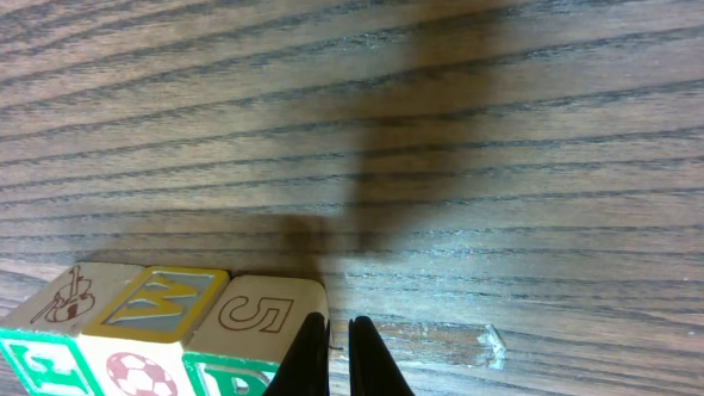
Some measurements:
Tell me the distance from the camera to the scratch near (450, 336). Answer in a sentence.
The camera is 11.7 centimeters from the scratch near (450, 336).
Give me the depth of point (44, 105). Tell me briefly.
10.6 centimeters or so.
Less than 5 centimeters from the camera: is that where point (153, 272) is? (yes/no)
No.
